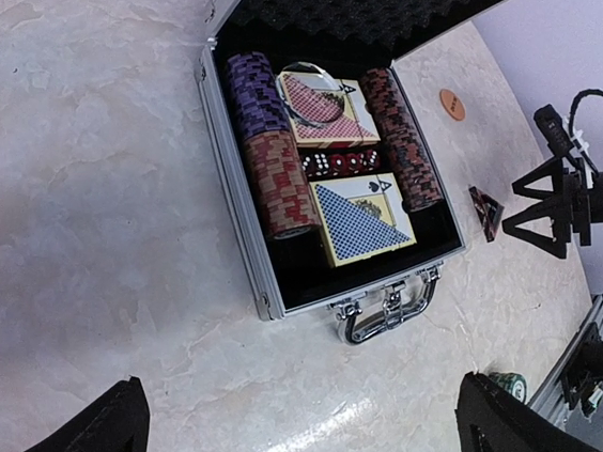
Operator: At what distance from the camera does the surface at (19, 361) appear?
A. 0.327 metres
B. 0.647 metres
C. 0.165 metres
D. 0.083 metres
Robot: C. 0.165 metres
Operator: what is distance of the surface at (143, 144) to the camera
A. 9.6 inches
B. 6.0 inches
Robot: A. 9.6 inches
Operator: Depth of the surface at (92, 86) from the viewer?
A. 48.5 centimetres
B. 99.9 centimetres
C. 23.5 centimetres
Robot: C. 23.5 centimetres
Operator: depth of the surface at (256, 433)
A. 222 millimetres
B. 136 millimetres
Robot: A. 222 millimetres
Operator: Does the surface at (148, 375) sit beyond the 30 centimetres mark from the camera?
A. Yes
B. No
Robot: B. No
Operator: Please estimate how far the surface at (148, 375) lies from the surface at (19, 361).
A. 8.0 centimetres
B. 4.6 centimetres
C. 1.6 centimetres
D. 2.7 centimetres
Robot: A. 8.0 centimetres
